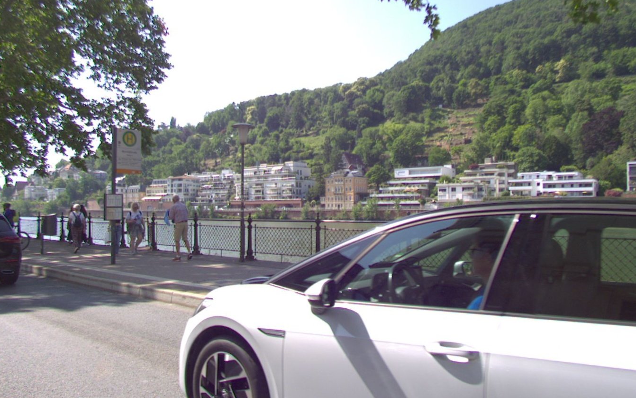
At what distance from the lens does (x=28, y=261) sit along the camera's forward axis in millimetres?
8794

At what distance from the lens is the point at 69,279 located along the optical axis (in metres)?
10.1

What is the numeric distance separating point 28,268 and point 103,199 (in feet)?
10.3

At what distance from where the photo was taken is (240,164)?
12703mm

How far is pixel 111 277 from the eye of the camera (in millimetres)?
10168

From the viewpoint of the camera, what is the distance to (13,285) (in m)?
9.10

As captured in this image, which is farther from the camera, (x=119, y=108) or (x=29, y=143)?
(x=29, y=143)

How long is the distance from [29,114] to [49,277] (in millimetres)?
17612

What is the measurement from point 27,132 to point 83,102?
21.3ft

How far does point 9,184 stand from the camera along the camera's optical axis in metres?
30.3

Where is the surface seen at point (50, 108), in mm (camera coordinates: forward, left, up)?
(21967, 12656, 4155)

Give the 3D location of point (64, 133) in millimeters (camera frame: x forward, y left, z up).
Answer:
(25676, 14008, 3521)

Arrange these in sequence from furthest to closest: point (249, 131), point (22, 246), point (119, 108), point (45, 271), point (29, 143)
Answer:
point (29, 143)
point (119, 108)
point (249, 131)
point (45, 271)
point (22, 246)

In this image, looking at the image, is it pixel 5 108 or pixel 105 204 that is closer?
pixel 105 204

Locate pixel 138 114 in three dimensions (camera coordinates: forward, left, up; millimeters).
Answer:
(23190, 8891, 4109)

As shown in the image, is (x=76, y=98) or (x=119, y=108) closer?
(x=119, y=108)

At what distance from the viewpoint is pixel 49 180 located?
962 inches

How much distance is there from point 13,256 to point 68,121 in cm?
1527

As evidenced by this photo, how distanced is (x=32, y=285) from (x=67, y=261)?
4393 mm

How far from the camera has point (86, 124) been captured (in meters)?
25.4

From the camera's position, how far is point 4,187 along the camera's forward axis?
3052 centimetres

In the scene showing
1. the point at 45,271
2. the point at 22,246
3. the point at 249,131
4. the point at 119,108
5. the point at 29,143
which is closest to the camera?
the point at 22,246

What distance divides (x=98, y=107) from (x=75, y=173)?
355 cm
